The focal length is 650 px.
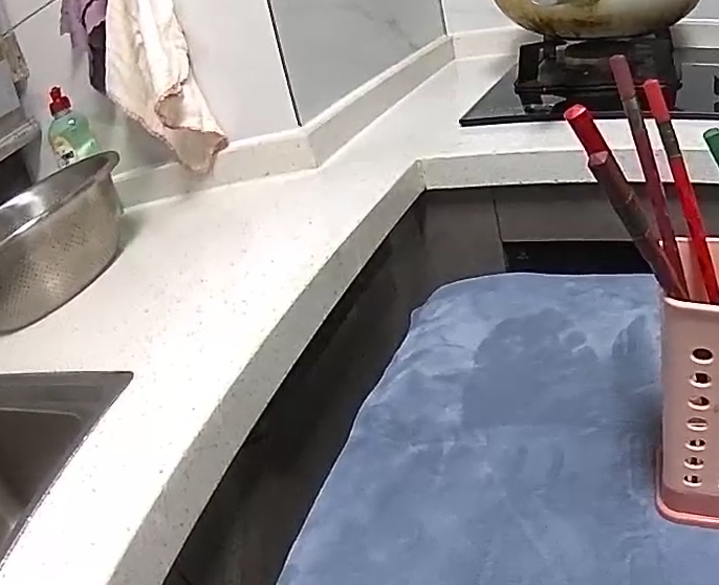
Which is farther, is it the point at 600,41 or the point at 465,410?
the point at 600,41

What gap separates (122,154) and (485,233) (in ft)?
1.811

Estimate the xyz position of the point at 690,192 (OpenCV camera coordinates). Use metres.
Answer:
(0.148, -0.052, 0.269)

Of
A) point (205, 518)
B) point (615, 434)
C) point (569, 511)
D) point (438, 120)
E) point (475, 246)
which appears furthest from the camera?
point (438, 120)

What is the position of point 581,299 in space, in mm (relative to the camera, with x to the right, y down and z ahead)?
(180, 3, 507)

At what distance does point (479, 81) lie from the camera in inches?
40.06

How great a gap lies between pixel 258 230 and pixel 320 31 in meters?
0.312

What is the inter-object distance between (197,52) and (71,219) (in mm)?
259

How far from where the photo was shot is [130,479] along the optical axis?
0.391 meters

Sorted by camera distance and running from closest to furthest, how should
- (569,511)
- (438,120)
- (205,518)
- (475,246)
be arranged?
(569,511)
(205,518)
(475,246)
(438,120)

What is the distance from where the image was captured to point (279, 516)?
50.2cm

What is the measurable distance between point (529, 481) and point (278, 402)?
0.214 meters

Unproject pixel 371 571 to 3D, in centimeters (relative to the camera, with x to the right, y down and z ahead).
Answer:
(0.2, 15.8, 34.8)

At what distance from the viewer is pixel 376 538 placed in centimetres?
36.7

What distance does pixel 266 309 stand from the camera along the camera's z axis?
1.710 ft

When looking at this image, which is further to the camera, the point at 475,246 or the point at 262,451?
the point at 475,246

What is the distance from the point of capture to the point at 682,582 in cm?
27.4

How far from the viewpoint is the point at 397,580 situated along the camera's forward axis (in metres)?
0.337

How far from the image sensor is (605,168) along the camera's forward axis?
206 millimetres

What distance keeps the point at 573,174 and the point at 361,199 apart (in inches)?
8.97

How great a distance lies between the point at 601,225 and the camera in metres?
0.699

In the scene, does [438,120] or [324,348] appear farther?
[438,120]

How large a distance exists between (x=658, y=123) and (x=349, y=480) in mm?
288
